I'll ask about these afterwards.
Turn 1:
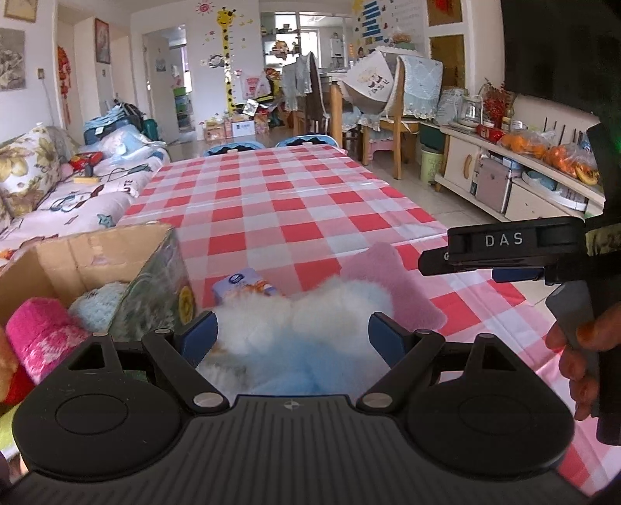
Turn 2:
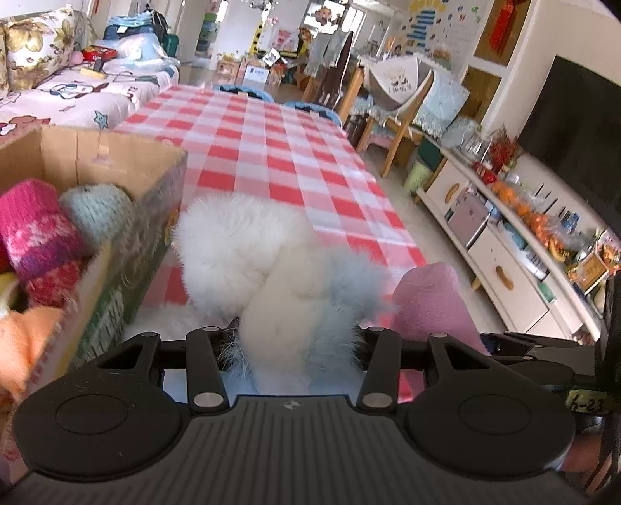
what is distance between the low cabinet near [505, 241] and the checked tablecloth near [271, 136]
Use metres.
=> 1.205 m
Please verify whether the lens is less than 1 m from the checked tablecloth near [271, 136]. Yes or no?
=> yes
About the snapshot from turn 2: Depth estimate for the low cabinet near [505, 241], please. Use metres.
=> 1.139 m
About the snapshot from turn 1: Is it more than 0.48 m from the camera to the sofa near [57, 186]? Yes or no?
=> yes
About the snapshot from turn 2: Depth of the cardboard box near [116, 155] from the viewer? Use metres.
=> 0.238 m
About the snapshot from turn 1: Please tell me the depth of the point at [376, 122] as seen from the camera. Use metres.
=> 1.876 m
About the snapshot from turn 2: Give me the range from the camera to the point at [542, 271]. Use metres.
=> 0.948 m
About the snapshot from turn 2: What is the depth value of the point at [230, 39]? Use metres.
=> 3.146 m
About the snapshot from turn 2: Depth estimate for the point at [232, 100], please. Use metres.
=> 0.771 m
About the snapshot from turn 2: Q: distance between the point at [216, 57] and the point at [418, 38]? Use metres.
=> 2.681 m
